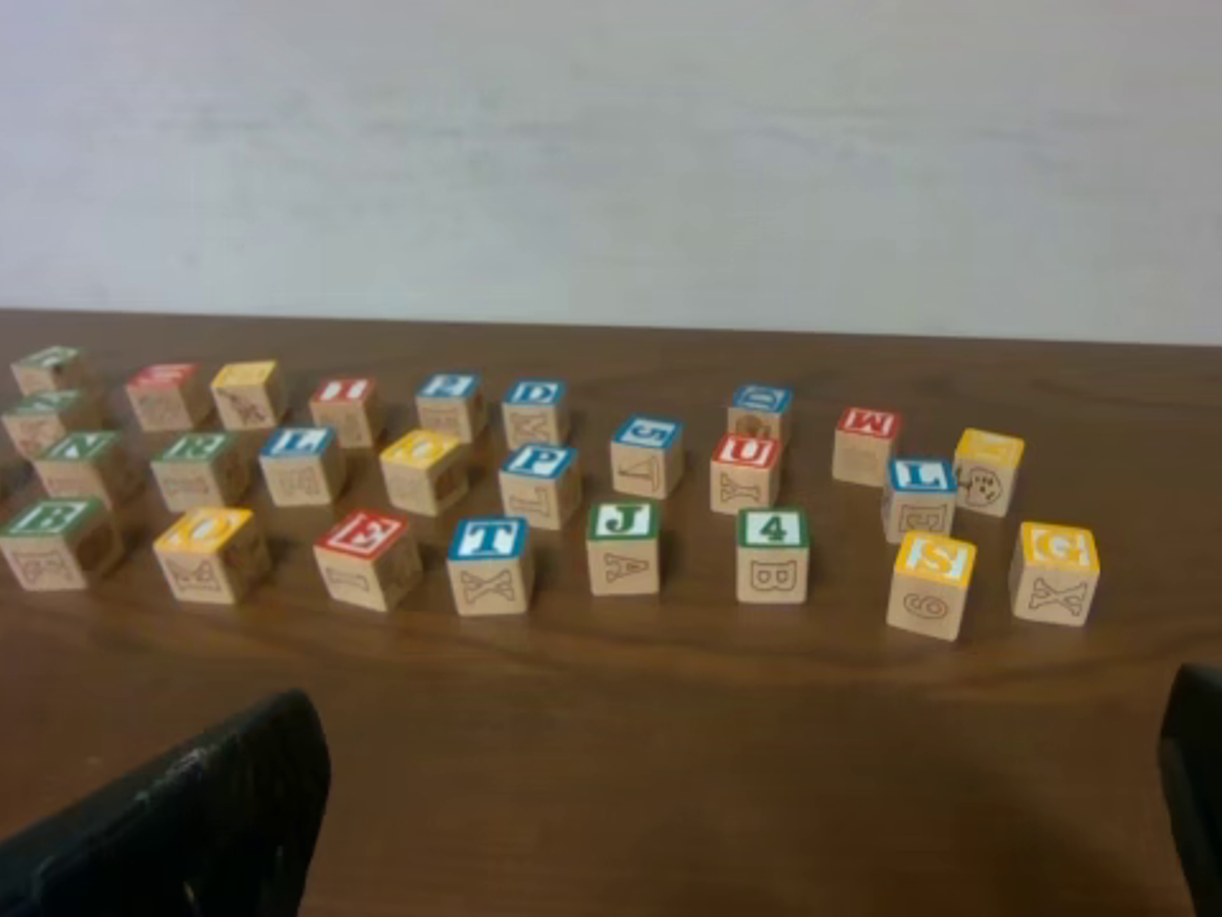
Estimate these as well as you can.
Prompt: From this photo, how wide is the small wooden cube at (1057, 564), in cm?
Response: About 3.3 centimeters.

Prompt: How far does the small wooden cube at (1057, 564) lie from the point of view of this shot, in cm?
Response: It's roughly 33.7 centimeters from the lens.

Prompt: From the yellow block at (933, 559), how far is the small wooden cube at (1057, 564), in cm?
Response: My estimate is 5.1 centimeters.

